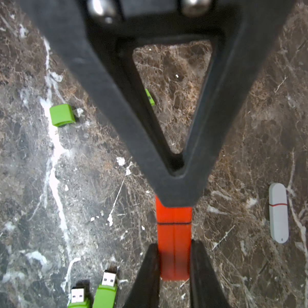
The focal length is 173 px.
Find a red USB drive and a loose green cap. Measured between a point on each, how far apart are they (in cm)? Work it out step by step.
Red USB drive: at (173, 232), depth ≈ 8.4 cm
Loose green cap: at (62, 114), depth ≈ 16.7 cm
Difference in the image plane ≈ 13.0 cm
Depth difference = 16.7 − 8.4 = 8.3 cm
Distance = √(difference in the image plane² + depth difference²) = √(13.0² + 8.3²) = 15.4 cm
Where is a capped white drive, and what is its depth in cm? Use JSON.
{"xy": [278, 213], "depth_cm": 18.8}
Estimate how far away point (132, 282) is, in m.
0.175
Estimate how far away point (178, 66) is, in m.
0.191
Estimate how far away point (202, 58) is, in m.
0.195
